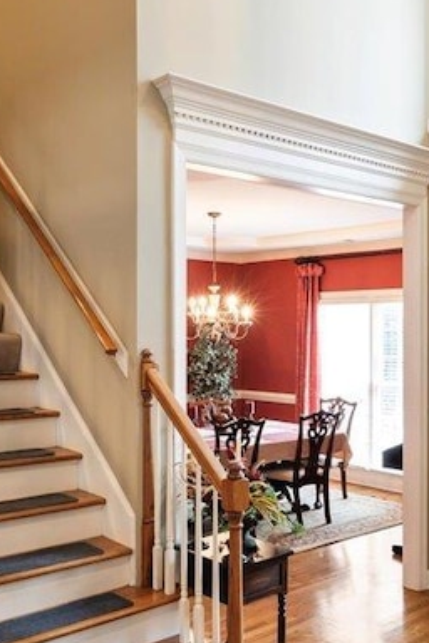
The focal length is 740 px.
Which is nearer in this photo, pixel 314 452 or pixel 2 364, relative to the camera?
pixel 2 364

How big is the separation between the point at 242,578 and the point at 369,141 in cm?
252

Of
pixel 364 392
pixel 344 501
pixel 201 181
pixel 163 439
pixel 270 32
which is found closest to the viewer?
pixel 163 439

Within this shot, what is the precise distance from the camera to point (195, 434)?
2.91m

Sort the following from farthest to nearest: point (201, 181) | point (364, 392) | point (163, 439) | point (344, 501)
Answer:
point (364, 392) > point (344, 501) > point (201, 181) > point (163, 439)

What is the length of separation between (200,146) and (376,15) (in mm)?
1644

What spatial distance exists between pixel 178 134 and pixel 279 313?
265 inches

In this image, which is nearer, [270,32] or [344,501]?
[270,32]

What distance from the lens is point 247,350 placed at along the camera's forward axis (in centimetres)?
1055

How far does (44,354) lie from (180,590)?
146 cm

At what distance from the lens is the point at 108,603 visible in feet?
9.86

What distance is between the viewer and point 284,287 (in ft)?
32.6

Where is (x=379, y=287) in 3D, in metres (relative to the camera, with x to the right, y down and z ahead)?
(1.96, -0.40, 8.64)

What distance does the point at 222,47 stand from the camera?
363 centimetres

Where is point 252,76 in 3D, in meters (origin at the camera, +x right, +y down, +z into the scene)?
(0.20, -1.21, 3.74)

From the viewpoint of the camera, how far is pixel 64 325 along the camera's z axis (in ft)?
12.6

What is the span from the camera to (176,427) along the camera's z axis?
3014 millimetres

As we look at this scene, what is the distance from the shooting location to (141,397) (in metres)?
3.24

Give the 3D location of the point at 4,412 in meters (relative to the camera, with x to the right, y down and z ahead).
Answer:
(-0.99, 0.44, 3.65)

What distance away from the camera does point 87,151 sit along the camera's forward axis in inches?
143

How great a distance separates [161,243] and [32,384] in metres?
1.11

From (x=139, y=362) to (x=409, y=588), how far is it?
2533 mm

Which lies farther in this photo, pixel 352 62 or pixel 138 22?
pixel 352 62
